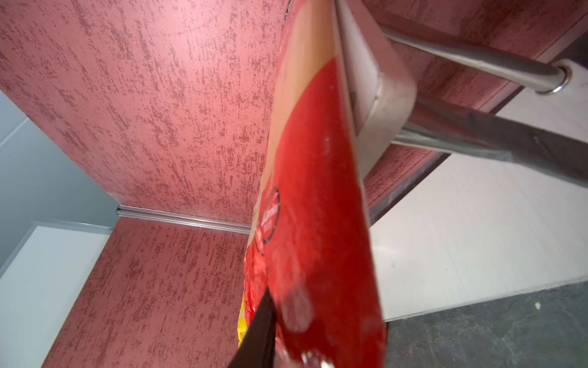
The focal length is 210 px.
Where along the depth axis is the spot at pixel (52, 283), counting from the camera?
0.730 meters
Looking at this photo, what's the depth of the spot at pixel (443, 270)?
0.339 meters
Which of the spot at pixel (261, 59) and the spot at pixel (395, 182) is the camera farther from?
the spot at pixel (395, 182)
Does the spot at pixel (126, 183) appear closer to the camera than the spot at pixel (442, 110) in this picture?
no
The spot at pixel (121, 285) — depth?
0.760 meters
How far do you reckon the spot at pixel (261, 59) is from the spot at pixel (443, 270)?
0.444 meters
